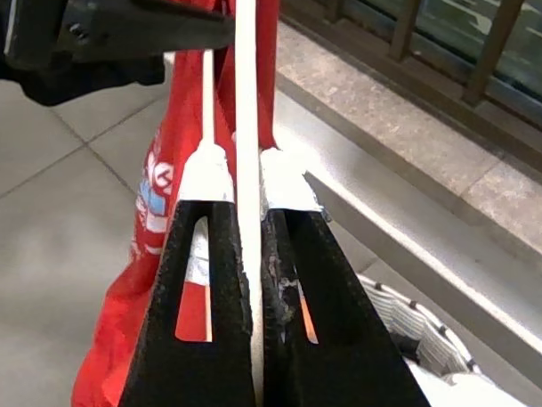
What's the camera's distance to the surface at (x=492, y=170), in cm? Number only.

83.3

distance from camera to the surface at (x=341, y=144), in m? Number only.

0.976

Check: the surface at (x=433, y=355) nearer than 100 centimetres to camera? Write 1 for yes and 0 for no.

1

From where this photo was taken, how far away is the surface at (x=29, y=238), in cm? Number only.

108.7

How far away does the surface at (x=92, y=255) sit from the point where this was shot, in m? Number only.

1.077

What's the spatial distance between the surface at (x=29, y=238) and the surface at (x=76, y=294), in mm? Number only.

167

